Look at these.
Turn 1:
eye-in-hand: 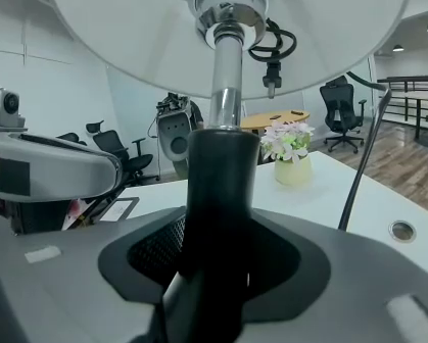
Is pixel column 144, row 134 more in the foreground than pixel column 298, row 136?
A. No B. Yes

A.

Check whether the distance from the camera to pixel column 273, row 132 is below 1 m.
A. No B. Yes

B.

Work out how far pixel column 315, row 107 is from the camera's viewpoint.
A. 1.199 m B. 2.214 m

B.

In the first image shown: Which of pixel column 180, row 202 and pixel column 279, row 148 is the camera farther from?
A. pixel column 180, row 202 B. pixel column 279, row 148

A.

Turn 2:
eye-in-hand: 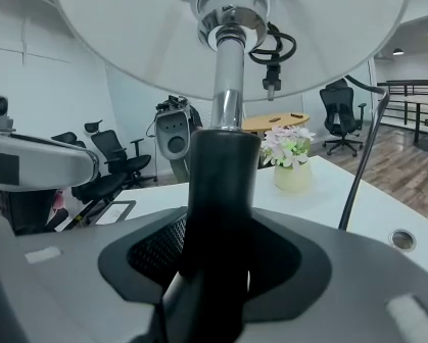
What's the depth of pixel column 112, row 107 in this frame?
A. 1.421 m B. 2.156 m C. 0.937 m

B.

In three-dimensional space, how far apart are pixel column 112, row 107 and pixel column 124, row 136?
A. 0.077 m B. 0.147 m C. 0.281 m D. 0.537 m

D.

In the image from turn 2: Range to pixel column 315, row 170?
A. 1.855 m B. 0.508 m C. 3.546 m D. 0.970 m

B.

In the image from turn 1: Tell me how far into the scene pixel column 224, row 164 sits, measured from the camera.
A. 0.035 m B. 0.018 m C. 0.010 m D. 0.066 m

D.

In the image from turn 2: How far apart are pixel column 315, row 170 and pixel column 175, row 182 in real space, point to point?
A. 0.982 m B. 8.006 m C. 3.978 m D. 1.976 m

D.

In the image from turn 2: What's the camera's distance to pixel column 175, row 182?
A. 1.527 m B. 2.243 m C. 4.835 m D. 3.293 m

B.

